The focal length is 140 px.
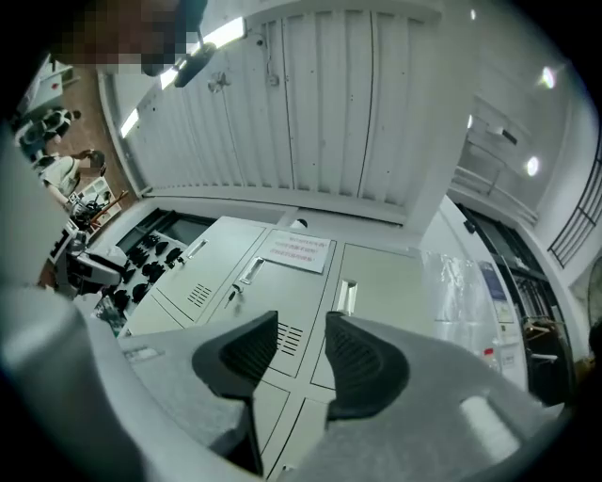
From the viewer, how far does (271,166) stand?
1501 millimetres

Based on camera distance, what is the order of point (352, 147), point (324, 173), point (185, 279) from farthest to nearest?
point (324, 173) > point (352, 147) > point (185, 279)

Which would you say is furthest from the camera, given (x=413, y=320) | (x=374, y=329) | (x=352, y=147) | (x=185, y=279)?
(x=352, y=147)

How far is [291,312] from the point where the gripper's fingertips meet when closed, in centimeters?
25.8

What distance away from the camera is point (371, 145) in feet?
3.432

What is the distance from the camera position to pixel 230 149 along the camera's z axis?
4.800ft

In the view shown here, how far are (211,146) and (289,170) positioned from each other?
1174 millimetres

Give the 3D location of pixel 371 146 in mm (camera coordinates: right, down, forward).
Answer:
(614, -851, 1051)

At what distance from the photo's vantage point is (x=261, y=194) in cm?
165.4

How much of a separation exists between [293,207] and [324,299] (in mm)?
1306

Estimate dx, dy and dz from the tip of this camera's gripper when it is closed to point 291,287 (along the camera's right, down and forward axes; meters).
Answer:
(-0.024, 0.074, 0.277)

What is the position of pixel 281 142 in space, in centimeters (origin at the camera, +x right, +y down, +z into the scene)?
(-20.9, -102.0, 127.7)

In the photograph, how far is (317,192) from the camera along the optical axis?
154.4cm

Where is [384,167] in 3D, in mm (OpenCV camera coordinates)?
(770, -702, 1133)

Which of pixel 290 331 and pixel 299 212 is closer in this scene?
pixel 290 331

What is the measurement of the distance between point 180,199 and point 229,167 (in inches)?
52.47

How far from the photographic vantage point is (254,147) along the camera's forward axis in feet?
4.543

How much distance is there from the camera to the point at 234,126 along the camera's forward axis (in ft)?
4.109

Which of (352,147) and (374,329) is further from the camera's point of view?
(352,147)

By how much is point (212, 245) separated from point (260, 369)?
570 mm

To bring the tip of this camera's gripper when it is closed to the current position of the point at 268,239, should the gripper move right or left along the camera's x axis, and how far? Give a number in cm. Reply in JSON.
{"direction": "left", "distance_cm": 12.0}

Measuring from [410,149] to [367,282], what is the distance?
1.318 meters

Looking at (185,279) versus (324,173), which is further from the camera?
(324,173)

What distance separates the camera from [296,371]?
0.233m

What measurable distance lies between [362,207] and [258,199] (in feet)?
3.851

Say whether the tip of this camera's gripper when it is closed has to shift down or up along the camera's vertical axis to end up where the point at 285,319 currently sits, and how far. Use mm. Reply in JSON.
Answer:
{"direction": "down", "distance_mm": 135}

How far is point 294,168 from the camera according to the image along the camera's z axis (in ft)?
4.708
